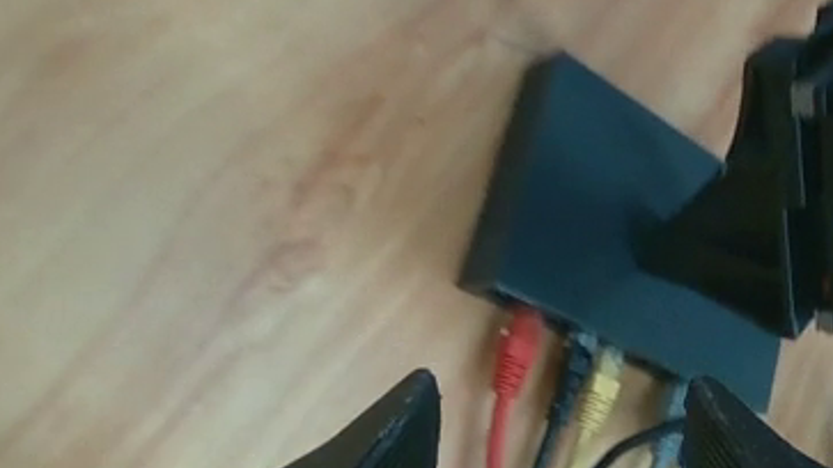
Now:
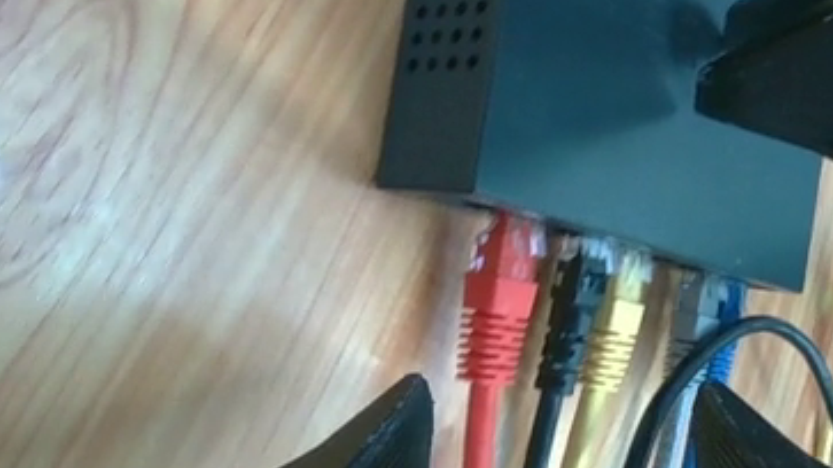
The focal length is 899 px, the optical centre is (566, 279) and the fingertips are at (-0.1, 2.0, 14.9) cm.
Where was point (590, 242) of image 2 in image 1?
[581, 335]
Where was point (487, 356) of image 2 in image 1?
[504, 380]
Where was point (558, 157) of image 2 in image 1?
[556, 278]
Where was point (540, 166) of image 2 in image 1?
[539, 278]
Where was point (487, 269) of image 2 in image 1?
[510, 333]
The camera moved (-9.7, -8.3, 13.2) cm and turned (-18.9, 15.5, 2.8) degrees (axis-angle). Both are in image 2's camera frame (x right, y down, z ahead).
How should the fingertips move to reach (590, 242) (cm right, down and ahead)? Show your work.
Match in image 1: (581, 335)
Lens distortion: small
With the camera's turn undone = (581, 335) rotated by (18.9, -15.5, -2.8) degrees = (322, 33)
Disparity in x = 322 − 590 = -268 px
Pixels from centre = 322 − 566 = -244 px
Depth = (focal length × move right − pixels from centre × move ahead) ÷ disparity = (899 × (-9.7) − (-244) × 13.2) ÷ (-268) = (-8720.3 − (-3220.8)) ÷ (-268) = -5499.5 ÷ (-268) = 20.5 cm
Right of the camera = (x − centre x) × depth ÷ focal length = (590 − 566) × 20.5 ÷ 899 = 0.5 cm
Down from the camera = (y − centre y) × depth ÷ focal length = (242 − 279) × 20.5 ÷ 899 = -0.8 cm
Offset = (right, down, depth) − fingertips = (0.5, -0.8, 20.5) − (-0.1, 2.0, 14.9) = (0.6, -2.8, 5.6) cm
Between the fingers? no
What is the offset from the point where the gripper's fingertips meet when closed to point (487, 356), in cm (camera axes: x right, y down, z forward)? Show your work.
Match in image 1: (504, 380)
Lens distortion: small
With the camera's turn undone = (504, 380) rotated by (18.9, -15.5, -2.8) degrees = (241, 85)
Disparity in y = 85 − 356 = -271 px
Pixels from centre = 85 − 279 = -194 px
Depth = (focal length × move down − pixels from centre × move ahead) ÷ disparity = (899 × (-8.3) − (-194) × 13.2) ÷ (-271) = (-7461.7 − (-2560.8)) ÷ (-271) = -4900.9 ÷ (-271) = 18.1 cm
Right of the camera = (x − centre x) × depth ÷ focal length = (487 − 566) × 18.1 ÷ 899 = -1.6 cm
Down from the camera = (y − centre y) × depth ÷ focal length = (356 − 279) × 18.1 ÷ 899 = 1.6 cm
Offset = (right, down, depth) − fingertips = (-1.6, 1.6, 18.1) − (-0.1, 2.0, 14.9) = (-1.5, -0.4, 3.2) cm
Between the fingers? no
